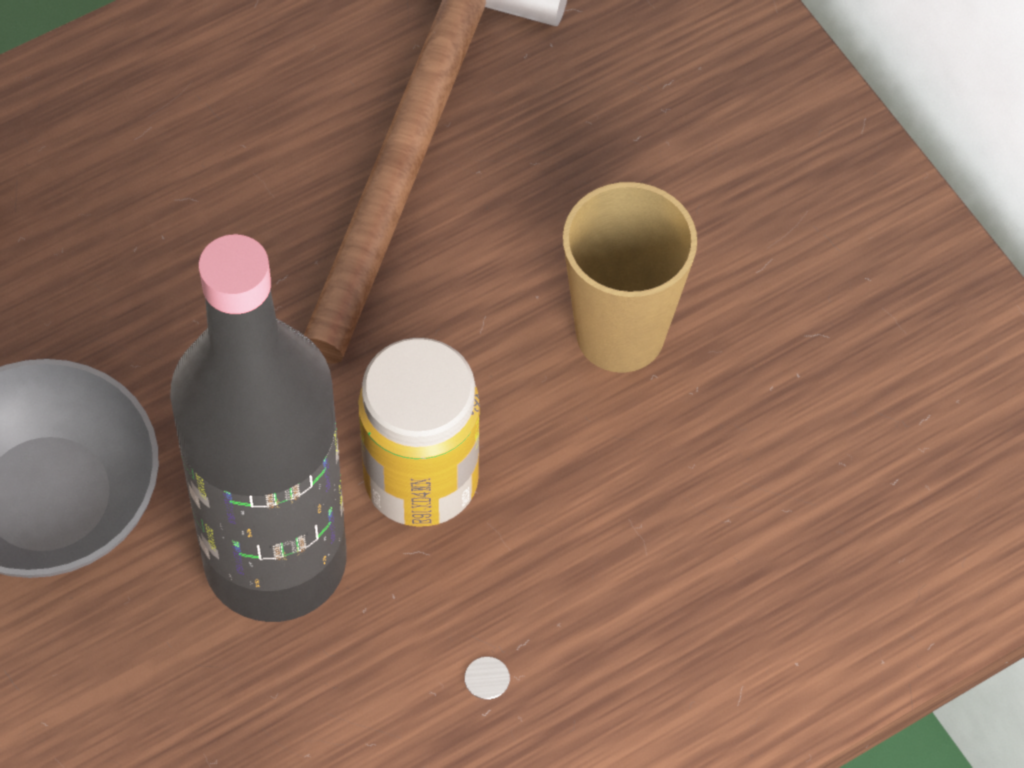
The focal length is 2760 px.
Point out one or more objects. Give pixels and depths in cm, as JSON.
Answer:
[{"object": "jar", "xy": [419, 432], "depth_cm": 137.9}, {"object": "coin", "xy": [487, 678], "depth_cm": 142.9}]

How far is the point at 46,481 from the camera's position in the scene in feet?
4.843

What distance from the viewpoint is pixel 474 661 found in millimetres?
1433

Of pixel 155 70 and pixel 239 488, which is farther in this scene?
pixel 155 70

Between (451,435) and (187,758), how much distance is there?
0.214m

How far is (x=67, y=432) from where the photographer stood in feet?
4.882

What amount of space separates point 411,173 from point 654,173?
140 mm

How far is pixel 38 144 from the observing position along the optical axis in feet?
5.192

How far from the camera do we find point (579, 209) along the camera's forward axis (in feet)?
4.756

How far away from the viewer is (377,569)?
1.459 meters

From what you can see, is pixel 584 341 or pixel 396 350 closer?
pixel 396 350

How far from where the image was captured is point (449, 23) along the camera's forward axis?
1.596 meters

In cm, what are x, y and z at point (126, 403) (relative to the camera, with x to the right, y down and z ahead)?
(-20.5, 1.0, 146.7)

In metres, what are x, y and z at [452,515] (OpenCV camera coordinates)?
(-0.032, 0.070, 1.465)

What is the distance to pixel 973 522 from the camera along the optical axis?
147.8 cm

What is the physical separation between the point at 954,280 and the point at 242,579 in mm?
441

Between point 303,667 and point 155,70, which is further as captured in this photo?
point 155,70

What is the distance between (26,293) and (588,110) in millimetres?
338
